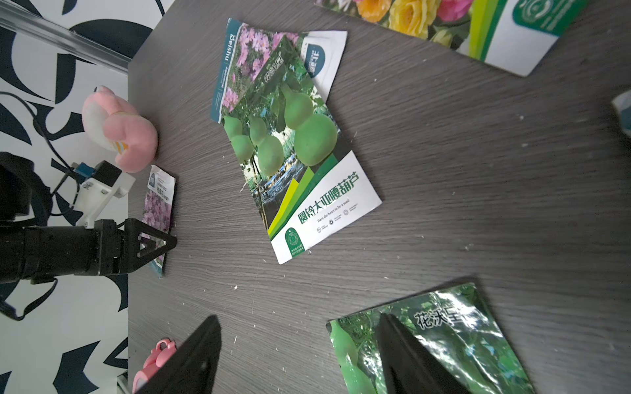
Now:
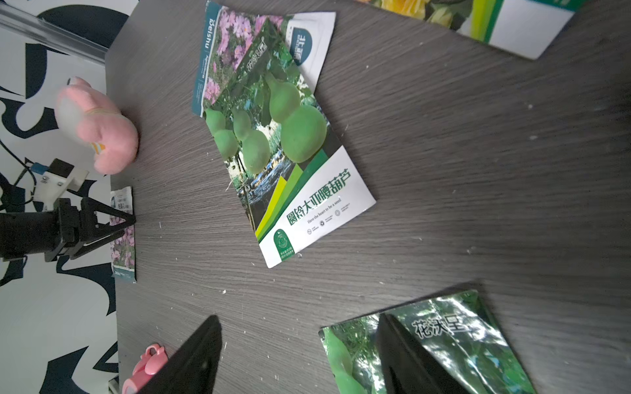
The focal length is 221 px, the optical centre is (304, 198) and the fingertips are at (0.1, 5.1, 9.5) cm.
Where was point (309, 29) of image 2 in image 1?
[323, 45]
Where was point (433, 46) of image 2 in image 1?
[435, 62]
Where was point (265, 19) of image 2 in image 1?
[282, 35]
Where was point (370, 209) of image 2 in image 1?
[376, 209]
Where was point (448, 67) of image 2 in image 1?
[449, 82]
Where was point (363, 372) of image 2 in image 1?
[368, 361]
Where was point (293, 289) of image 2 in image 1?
[303, 284]
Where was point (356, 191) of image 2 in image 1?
[363, 193]
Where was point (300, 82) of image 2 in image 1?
[313, 92]
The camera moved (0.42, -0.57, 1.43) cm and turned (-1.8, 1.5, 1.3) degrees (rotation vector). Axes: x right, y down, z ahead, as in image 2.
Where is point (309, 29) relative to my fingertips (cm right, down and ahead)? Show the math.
Match in image 1: (323, 45)
Lens distortion: small
With the camera's turn undone = (323, 45) rotated by (1.8, -1.5, -1.3) degrees = (314, 34)
Parallax in x = 314 - 309 = 5 px, too small to triangulate
Depth by eye ≈ 17.5 cm
Right of the camera ≈ 0.4 cm
Down from the camera ≈ -12.5 cm
From the fingertips = (right, down, depth) - fingertips = (0.4, -12.5, 17.5) - (0.1, 5.1, 9.5) = (0.3, -17.6, 8.0) cm
Between the fingers? no
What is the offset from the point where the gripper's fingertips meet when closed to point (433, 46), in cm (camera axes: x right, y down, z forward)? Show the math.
Match in image 1: (435, 62)
Lens distortion: small
With the camera's turn undone = (435, 62) rotated by (1.8, -1.5, -1.3) degrees = (427, 51)
Parallax in x = 427 - 433 = -6 px, too small to triangulate
Depth by eye ≈ 12.8 cm
Right of the camera ≈ 7.5 cm
Down from the camera ≈ -8.3 cm
From the fingertips = (right, down, depth) - fingertips = (7.5, -8.3, 12.8) - (0.1, 5.1, 9.5) = (7.4, -13.4, 3.3) cm
Between the fingers? no
